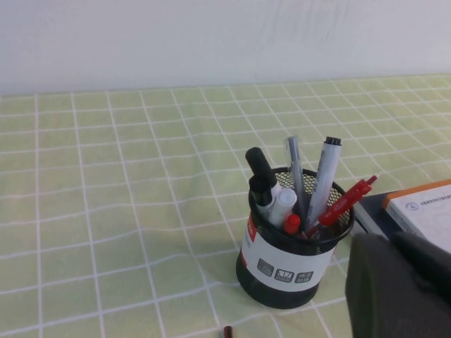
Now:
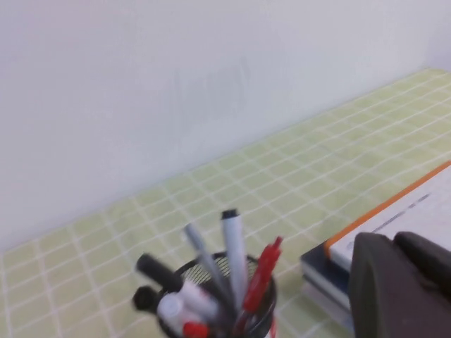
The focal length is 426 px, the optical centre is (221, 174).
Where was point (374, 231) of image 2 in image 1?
[431, 200]
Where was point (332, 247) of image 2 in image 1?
[392, 200]
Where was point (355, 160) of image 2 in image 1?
[415, 133]
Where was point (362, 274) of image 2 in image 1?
on the gripper
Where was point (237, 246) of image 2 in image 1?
[330, 172]
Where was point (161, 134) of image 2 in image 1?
[250, 39]
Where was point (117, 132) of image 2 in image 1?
[214, 21]
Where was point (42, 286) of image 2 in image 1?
[112, 137]
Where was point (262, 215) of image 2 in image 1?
[320, 150]
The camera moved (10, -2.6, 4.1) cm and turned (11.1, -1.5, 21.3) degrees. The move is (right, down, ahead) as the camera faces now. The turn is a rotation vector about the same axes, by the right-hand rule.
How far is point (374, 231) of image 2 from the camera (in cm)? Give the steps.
Same point in image 1: (431, 200)
Lens distortion: small
With the camera's turn undone = (431, 200) rotated by (-11.1, 1.5, -21.3) degrees = (458, 200)
Disparity in x = 458 - 374 = 84 px
Pixels from centre = 458 - 221 = 237 px
Depth = (focal length * move right - pixels from centre * move ahead) / disparity = (426 * 10 - 237 * 4.1) / 84 = (4260 - 971.7) / 84 = 3288.3 / 84 = 39.1 cm
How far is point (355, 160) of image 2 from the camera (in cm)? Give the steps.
Same point in image 1: (415, 133)
Lens distortion: small
With the camera's turn undone = (415, 133) rotated by (-11.1, 1.5, -21.3) degrees = (412, 144)
Disparity in x = 412 - 355 = 57 px
Pixels from centre = 412 - 221 = 191 px
Depth = (focal length * move right - pixels from centre * move ahead) / disparity = (426 * 10 - 191 * 4.1) / 57 = (4260 - 783.1) / 57 = 3476.9 / 57 = 61.0 cm
